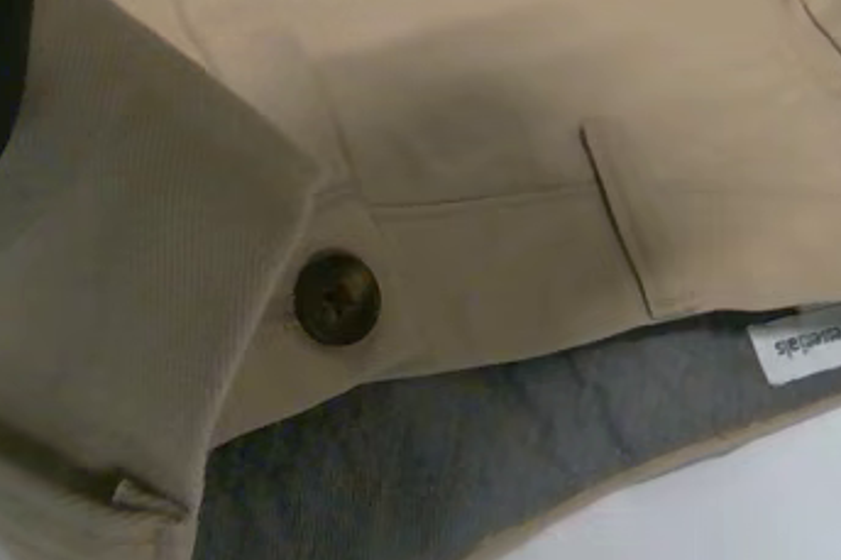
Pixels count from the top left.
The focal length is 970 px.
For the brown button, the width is 1.8 centimetres.
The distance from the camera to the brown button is 19.5 centimetres.
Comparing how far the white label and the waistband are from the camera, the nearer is the waistband.
